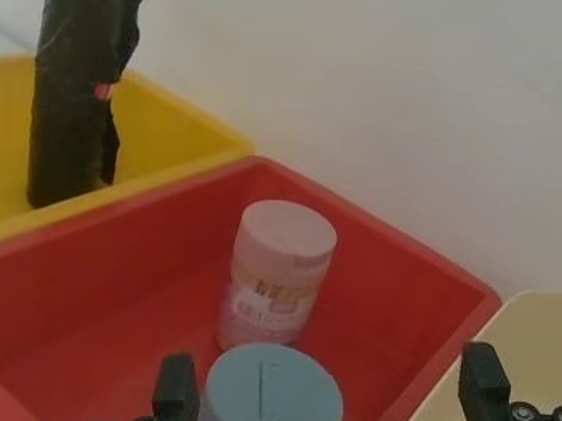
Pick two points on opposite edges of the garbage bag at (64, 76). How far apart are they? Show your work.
Actual size ≈ 4.4 cm
Edges: (35, 72), (112, 84)
Size in the image = √((112 − 35)² + (84 − 72)²) = 78 px
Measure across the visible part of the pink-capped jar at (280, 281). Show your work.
Actual size ≈ 4.6 cm
Edges: (230, 267), (318, 293)
Size in the image = √((318 − 230)² + (293 − 267)²) = 92 px
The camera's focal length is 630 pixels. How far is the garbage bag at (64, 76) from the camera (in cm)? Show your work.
Distance from the camera = focal length × actual size / size in the image = 630 × 4.4 / 78 = 35.5 cm
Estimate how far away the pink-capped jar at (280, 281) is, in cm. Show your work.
Distance from the camera = focal length × actual size / size in the image = 630 × 4.6 / 92 = 31.5 cm
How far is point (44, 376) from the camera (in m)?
0.30
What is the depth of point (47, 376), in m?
0.30
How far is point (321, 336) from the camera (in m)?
0.37
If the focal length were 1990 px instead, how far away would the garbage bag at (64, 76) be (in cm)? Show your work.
Distance from the camera = focal length × actual size / size in the image = 1990 × 4.4 / 78 = 112.3 cm
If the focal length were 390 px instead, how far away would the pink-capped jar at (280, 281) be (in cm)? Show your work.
Distance from the camera = focal length × actual size / size in the image = 390 × 4.6 / 92 = 19.5 cm
